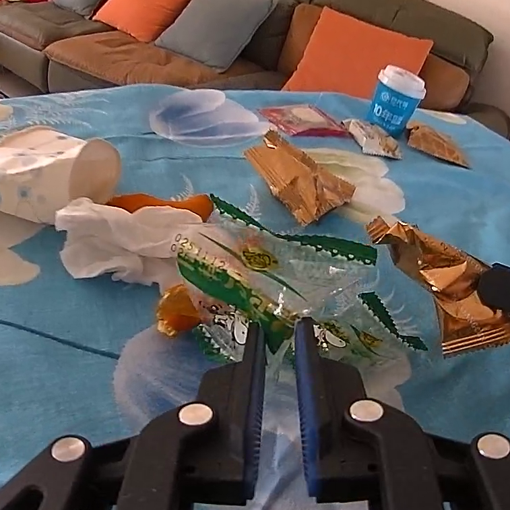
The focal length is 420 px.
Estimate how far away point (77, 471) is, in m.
0.056
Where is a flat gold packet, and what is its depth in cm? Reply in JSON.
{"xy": [437, 145], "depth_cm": 47.1}
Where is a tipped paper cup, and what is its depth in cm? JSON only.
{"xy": [37, 179], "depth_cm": 18.4}
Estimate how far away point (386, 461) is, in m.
0.060
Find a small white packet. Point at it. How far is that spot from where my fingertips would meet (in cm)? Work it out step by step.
Where the fingertips would meet: pixel (278, 334), depth ≈ 13.1 cm
Small white packet: pixel (373, 139), depth ≈ 41.9 cm
Ahead = object depth - fingertip depth = 41.9 - 13.1 = 28.8 cm
Right of the fingertips ≈ 9.9 cm
Down from the fingertips ≈ -12.5 cm
Distance = sqrt(ahead^2 + right^2 + down^2) = sqrt(28.8^2 + 9.9^2 + (-12.5)^2) = 32.9 cm
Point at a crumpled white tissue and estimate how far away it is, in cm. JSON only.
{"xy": [111, 243], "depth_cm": 18.7}
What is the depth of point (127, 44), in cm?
148.2
